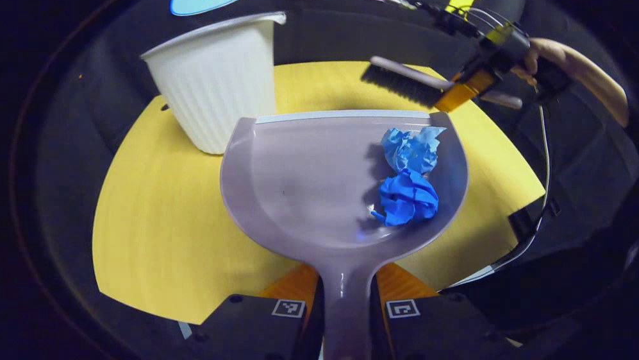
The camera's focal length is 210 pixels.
From the viewpoint of this photo, the dustpan at 320,187 is sixteen centimetres away.
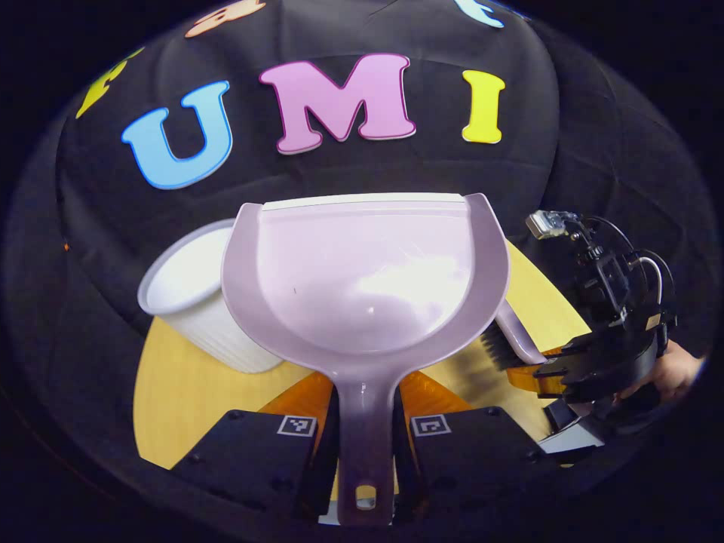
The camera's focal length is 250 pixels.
From the viewpoint of this photo, the dustpan at 363,279 is fifteen centimetres away.
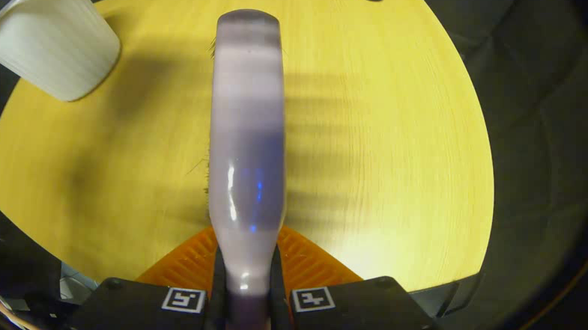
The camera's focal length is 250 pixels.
From the viewpoint of this photo, the point at 150,59 is twenty-six centimetres away.
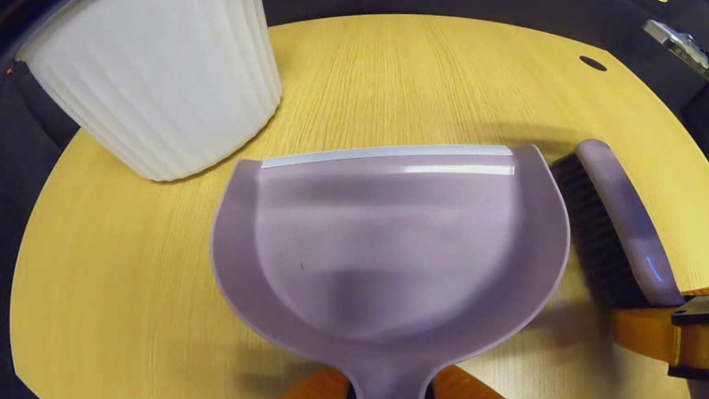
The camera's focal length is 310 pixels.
From the viewpoint of this photo, the pale lilac dustpan at 388,246 is sixteen centimetres away.
